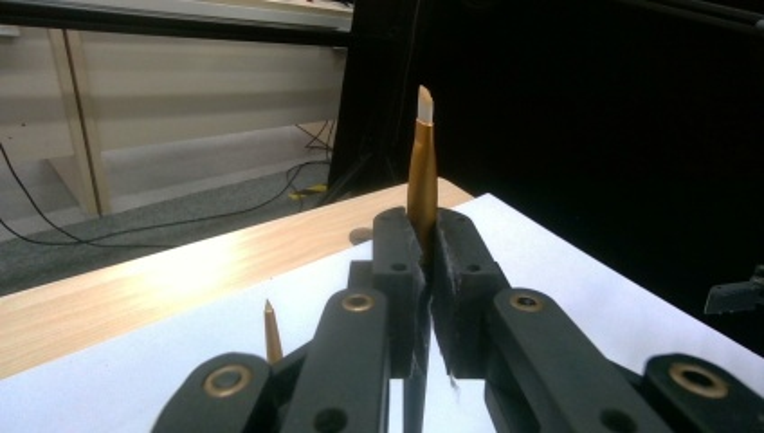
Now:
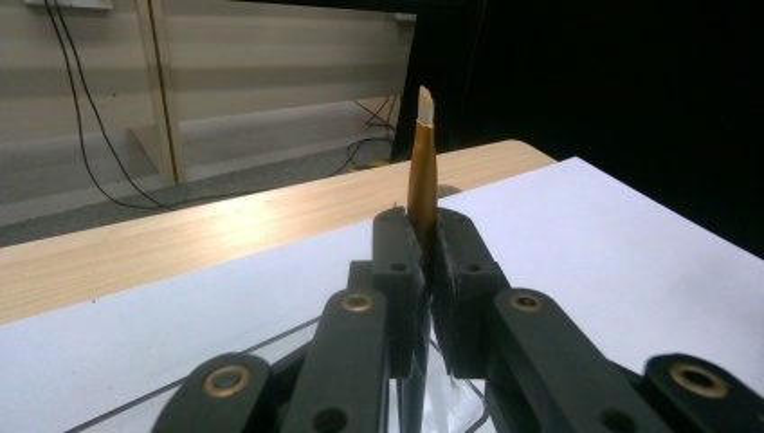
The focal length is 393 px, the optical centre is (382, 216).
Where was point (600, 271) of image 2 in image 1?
hidden
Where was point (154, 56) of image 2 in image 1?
[70, 84]
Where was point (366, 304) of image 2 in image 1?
on the gripper
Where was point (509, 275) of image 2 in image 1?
hidden
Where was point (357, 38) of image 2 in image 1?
[293, 66]
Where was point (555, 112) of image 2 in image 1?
[481, 140]
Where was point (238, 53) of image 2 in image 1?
[167, 80]
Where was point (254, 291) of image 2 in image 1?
[160, 360]
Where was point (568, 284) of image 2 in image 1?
hidden
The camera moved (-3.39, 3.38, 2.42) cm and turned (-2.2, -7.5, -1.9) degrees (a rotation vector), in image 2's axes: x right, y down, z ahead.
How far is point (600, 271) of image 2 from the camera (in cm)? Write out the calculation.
Same point in image 1: hidden, so can't triangulate
Depth by eye ≈ 37.4 cm
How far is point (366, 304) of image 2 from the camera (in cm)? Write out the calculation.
Same point in image 1: it moves with the camera, so can't triangulate
Depth by eye ≈ 7.1 cm
